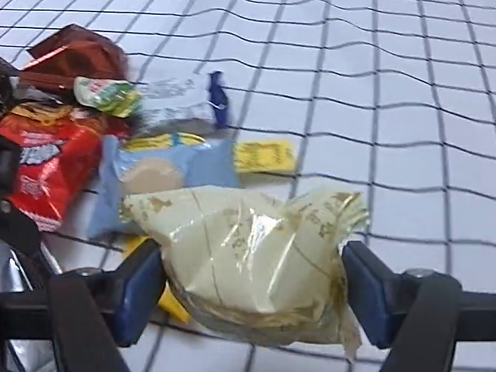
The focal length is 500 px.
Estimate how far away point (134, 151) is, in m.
0.287
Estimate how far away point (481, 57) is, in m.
0.402
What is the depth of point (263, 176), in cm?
30.6
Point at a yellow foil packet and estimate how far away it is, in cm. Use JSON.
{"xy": [253, 263], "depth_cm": 12.5}
